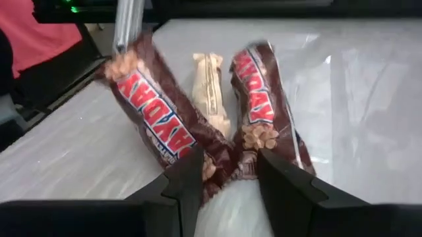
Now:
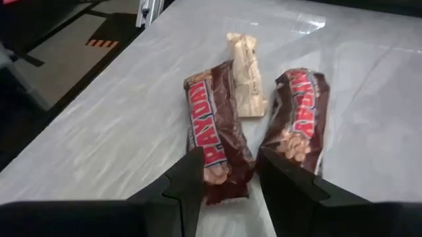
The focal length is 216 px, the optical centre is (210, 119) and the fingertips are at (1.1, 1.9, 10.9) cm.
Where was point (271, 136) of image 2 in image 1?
[238, 135]
